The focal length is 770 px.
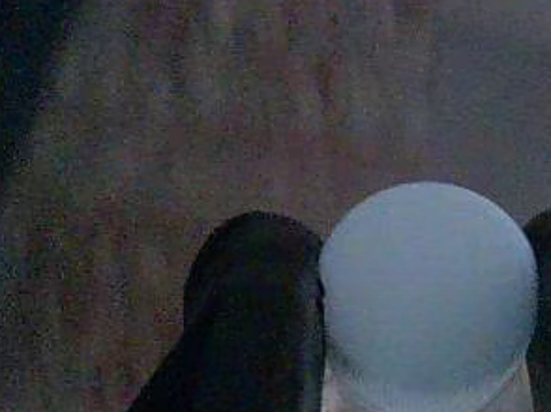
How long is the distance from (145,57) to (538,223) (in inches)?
24.18

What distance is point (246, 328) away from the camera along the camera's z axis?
0.238 ft

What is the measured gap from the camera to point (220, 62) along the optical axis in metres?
0.661

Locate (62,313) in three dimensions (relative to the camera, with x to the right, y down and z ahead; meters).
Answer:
(-0.185, 0.094, 0.693)

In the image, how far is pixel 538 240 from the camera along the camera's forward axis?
0.295 feet

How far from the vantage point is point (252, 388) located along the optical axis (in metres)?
0.066

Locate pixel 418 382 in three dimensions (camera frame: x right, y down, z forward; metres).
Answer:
(0.017, 0.020, 0.087)

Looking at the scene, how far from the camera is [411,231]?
9.2cm

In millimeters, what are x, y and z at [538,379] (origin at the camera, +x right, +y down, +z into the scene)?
(31, 20, 87)

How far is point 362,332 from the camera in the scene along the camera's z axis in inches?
3.49

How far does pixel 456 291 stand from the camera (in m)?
0.087

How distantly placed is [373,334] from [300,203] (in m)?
0.556

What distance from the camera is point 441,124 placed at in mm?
621

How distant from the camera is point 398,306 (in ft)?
0.288

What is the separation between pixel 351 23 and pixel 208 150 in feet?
0.530
